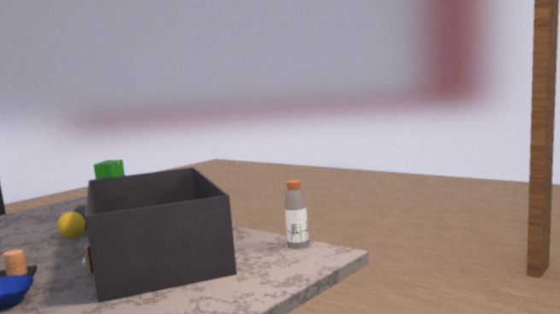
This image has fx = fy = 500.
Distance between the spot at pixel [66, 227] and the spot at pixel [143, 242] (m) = 0.47 metres
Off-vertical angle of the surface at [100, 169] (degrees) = 0°
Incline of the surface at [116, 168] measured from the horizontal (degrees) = 90°
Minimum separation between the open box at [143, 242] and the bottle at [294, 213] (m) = 0.14 metres
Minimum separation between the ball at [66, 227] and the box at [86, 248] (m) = 0.27 metres
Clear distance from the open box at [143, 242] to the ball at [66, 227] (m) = 0.08 metres
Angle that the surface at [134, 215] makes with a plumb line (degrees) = 0°
